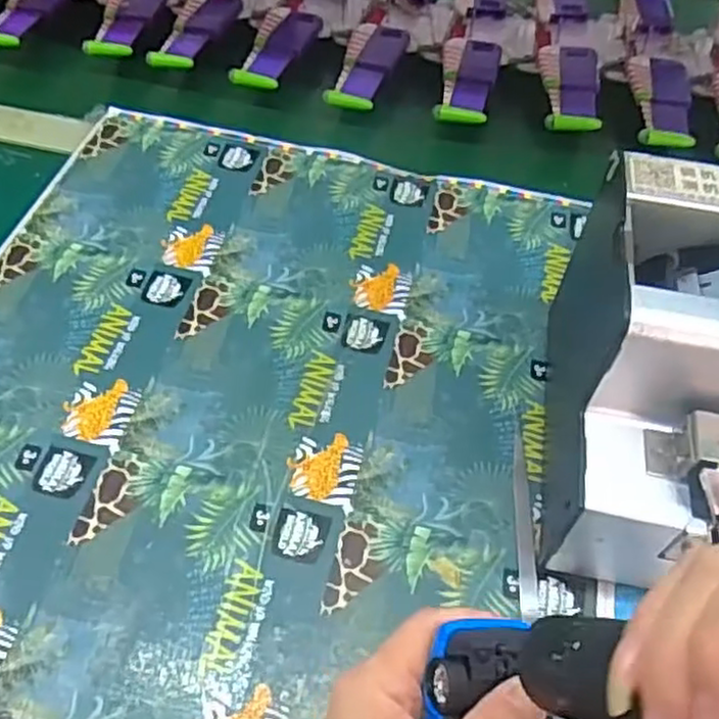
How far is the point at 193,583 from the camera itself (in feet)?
1.224

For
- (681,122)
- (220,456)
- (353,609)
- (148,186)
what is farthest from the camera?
(681,122)

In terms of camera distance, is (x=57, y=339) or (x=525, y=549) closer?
(x=525, y=549)

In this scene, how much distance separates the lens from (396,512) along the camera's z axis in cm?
40.3

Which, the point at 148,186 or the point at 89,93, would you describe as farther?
the point at 89,93

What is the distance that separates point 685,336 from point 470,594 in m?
0.172

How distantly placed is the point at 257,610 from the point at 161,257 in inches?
10.24

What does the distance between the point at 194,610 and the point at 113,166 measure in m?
0.358

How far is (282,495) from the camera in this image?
0.405 metres

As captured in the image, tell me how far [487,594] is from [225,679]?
0.140m

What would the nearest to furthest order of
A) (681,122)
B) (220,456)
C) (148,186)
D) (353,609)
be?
(353,609) < (220,456) < (148,186) < (681,122)

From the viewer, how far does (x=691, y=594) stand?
0.175 meters

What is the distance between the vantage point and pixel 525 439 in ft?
1.426

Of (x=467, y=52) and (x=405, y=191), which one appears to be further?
(x=467, y=52)

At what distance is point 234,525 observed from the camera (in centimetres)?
39.3

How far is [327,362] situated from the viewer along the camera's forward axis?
46.2cm

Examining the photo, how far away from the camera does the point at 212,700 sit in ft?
1.119

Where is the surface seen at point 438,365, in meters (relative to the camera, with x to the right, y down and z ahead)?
(0.052, 0.004, 0.465)

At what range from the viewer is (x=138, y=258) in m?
0.505

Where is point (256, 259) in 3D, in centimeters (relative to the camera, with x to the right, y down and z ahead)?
(-7.4, -7.2, 51.3)

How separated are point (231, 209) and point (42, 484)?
0.244 meters

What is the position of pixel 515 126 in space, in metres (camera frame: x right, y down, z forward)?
(0.140, -0.210, 0.643)

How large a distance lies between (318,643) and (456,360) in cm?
19.9
